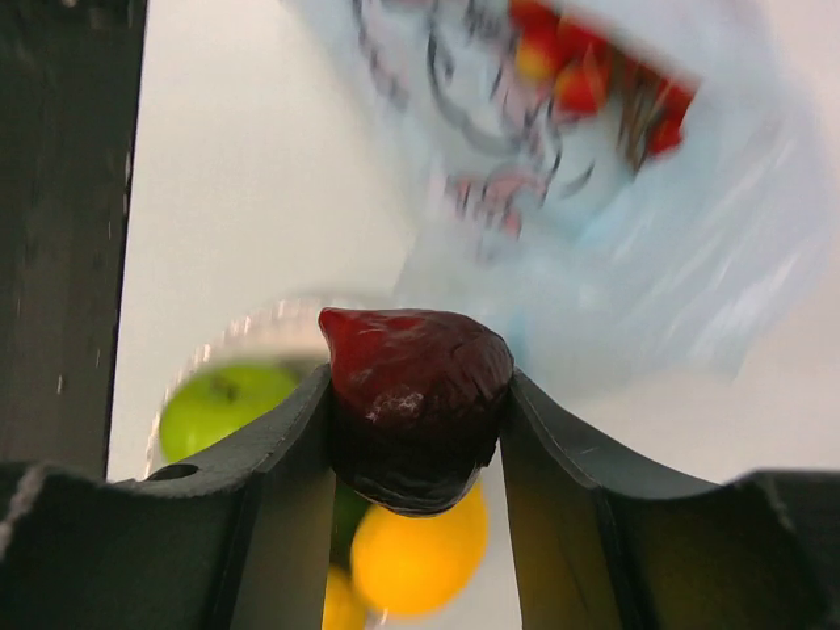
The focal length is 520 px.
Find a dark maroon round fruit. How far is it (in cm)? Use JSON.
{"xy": [418, 387], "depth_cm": 11.2}
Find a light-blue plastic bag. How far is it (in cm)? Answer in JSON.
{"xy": [630, 250], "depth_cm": 38.4}
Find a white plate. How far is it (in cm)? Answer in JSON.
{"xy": [250, 328], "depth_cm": 32.4}
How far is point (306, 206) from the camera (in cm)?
36.6
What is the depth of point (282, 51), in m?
0.372
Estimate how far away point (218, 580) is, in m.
0.062
